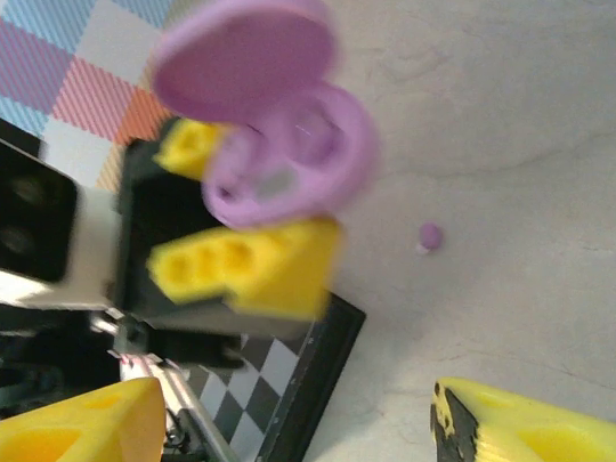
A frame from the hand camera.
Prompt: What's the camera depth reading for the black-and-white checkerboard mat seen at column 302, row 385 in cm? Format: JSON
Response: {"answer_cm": 39.3}

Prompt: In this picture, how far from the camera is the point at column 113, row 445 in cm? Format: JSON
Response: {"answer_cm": 6.8}

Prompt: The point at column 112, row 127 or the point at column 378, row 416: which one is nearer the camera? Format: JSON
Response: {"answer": "point at column 378, row 416"}

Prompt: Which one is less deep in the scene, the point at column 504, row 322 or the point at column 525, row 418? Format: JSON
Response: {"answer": "point at column 525, row 418"}

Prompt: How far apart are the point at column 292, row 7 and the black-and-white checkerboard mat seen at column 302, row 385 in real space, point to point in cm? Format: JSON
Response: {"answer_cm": 34.1}

